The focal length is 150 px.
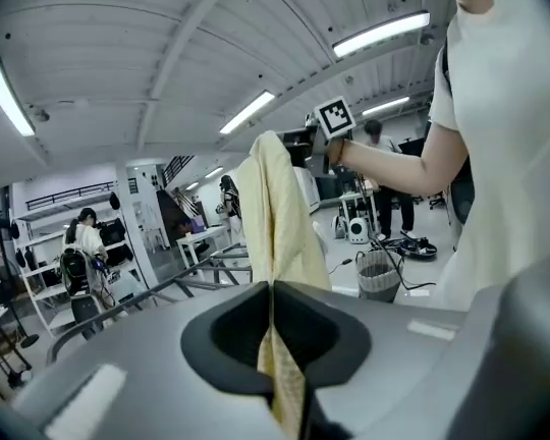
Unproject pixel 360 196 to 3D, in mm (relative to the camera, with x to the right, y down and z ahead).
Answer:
(1456, -390, 2418)

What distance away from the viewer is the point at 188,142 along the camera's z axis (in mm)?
3127

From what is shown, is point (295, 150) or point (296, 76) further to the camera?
point (296, 76)

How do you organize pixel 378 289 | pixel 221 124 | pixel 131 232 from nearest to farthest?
pixel 378 289
pixel 131 232
pixel 221 124

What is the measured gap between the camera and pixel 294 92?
215.3cm

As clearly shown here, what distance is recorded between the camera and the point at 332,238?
2.895m

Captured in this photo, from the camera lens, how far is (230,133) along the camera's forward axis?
3.328 metres

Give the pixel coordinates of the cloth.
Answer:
[277, 218]

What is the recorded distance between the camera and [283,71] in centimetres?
169.8

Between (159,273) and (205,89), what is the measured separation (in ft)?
12.076

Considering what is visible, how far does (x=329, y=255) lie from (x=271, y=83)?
290.0 centimetres

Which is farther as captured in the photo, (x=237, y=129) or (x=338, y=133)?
(x=237, y=129)

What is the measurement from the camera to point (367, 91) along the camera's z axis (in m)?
2.498

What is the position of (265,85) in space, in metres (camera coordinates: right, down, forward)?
(-0.139, -2.163, 1.929)

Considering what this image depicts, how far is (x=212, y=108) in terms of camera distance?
2.178 metres

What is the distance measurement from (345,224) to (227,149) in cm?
369.4

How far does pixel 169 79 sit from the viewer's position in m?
1.214

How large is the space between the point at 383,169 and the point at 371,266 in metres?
1.310
